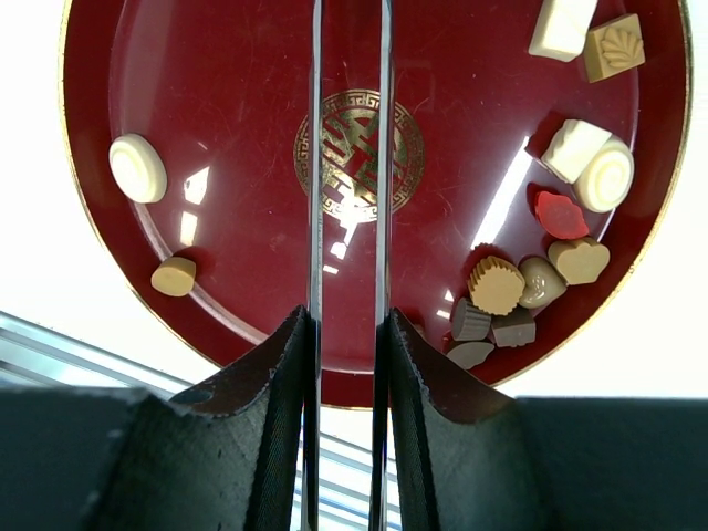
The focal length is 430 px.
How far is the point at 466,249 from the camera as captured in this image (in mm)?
246

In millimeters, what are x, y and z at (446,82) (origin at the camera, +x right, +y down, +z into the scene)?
(45, -90, 214)

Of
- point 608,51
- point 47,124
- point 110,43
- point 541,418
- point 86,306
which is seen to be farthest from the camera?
point 86,306

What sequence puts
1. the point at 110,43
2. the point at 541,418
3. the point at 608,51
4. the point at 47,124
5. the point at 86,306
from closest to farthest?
the point at 541,418 → the point at 608,51 → the point at 110,43 → the point at 47,124 → the point at 86,306

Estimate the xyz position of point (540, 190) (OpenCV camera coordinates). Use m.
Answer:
(0.098, -0.039, 0.229)

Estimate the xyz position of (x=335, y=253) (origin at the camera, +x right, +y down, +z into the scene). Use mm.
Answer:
(-12, -7, 255)

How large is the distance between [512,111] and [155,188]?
19.6 centimetres

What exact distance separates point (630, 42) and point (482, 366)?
0.589 feet

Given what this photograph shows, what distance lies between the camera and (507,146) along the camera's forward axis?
0.729 ft

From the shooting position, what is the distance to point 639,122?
209 mm

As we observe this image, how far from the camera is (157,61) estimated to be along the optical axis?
0.222 metres

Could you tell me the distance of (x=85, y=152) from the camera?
22.9 centimetres

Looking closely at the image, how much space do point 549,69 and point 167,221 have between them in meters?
0.222

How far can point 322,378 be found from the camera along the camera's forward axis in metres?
0.281

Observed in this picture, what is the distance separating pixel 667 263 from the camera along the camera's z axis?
0.242m

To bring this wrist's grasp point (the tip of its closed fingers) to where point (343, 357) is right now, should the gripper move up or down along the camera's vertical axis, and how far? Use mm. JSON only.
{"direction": "down", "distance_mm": 43}

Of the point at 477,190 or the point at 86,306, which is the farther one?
the point at 86,306

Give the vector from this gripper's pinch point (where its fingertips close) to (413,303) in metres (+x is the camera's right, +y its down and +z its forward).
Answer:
(0.038, 0.005, 0.114)

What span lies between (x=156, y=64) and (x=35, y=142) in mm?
94

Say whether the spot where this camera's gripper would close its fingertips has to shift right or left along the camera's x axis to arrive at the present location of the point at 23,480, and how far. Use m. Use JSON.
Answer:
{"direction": "left", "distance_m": 0.021}

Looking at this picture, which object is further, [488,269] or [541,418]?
[488,269]

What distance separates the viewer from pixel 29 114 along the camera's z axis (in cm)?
24.5

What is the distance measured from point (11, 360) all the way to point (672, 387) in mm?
459

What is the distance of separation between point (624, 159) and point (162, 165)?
0.792ft

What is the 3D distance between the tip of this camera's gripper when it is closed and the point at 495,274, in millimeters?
112

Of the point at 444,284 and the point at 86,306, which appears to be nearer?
the point at 444,284

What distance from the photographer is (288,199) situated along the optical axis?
0.246 metres
